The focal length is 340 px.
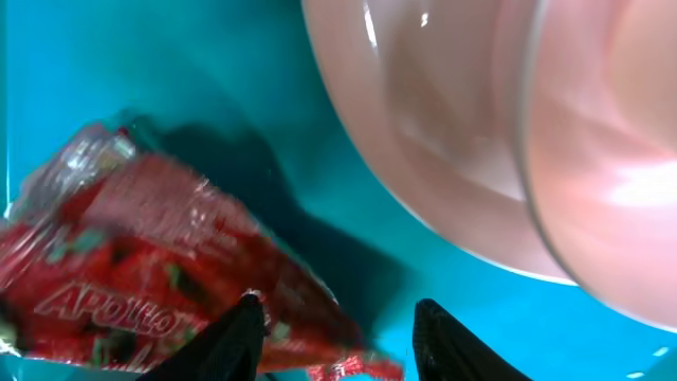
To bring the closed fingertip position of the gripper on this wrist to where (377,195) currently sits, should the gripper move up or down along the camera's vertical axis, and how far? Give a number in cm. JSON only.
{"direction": "up", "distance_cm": 3.2}

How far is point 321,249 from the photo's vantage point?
130 mm

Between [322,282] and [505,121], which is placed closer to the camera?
[505,121]

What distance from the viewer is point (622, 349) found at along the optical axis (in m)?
0.144

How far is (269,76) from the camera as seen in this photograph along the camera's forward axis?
105mm

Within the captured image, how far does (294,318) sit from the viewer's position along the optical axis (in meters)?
0.114

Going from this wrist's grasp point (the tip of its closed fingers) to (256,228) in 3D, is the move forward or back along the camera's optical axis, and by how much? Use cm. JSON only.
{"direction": "forward", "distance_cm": 1.8}

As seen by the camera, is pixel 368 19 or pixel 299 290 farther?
pixel 299 290

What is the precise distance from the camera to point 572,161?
0.100 m

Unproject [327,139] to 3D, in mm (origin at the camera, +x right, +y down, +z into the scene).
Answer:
(-4, -17, 112)

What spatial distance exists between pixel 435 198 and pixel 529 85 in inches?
1.58

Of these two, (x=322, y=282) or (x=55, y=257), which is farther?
(x=322, y=282)

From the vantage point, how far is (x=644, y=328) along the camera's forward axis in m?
0.139

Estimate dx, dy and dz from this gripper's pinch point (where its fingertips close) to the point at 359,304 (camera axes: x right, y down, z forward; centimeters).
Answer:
(0.9, 1.2, 4.4)

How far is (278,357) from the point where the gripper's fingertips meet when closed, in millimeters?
32

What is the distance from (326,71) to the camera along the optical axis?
0.086 metres

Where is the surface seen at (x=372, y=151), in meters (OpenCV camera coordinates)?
(0.009, -0.011, 0.094)

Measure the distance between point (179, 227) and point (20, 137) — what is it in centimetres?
6.9

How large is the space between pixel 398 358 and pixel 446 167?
0.308 feet

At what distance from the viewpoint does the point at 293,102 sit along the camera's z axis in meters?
0.108

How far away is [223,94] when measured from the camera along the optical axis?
0.108 m

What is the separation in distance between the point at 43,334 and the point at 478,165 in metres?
0.132

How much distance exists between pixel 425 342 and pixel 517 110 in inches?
2.72

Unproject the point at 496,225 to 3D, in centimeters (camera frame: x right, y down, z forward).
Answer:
(4.9, 1.1, 10.6)

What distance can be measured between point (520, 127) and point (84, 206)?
12.7 centimetres
